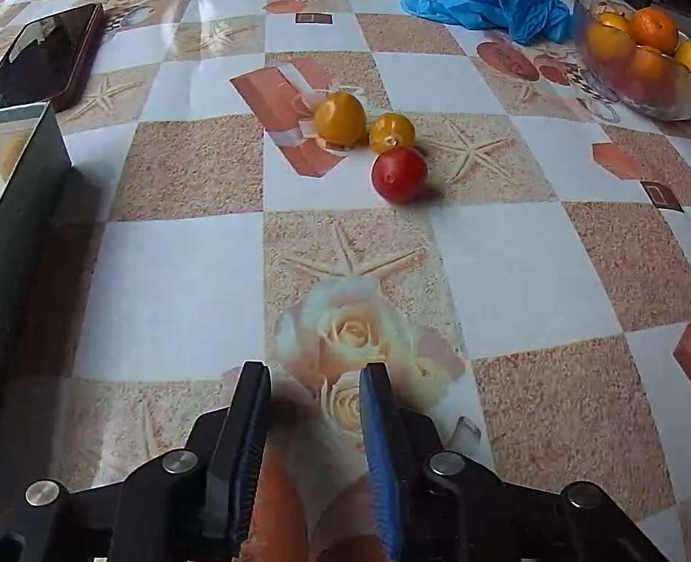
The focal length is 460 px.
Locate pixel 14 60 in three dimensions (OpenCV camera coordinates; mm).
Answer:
(-232, -154, 231)

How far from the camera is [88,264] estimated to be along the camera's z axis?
0.15 metres

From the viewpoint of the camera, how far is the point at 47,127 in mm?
150

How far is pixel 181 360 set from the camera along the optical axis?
5.19 inches

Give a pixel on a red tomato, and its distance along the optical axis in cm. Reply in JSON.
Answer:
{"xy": [399, 174], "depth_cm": 16.4}

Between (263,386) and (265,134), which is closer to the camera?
(263,386)

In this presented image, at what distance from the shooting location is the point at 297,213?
170 mm

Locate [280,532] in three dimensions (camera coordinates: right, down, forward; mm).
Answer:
(-16, 67, 106)

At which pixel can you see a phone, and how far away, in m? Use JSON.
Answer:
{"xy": [48, 58], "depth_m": 0.228}

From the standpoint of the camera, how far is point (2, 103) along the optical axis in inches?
7.85

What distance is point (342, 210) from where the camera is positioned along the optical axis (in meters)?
0.17

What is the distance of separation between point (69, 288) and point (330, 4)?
0.28m

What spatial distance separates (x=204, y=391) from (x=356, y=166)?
0.363 feet

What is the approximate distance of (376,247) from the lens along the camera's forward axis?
6.42 inches

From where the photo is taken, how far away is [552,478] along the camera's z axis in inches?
4.63

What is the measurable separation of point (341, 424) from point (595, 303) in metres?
0.10

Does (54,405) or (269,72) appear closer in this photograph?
(54,405)

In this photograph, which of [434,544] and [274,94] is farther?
[274,94]

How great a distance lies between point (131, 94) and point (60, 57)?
84mm
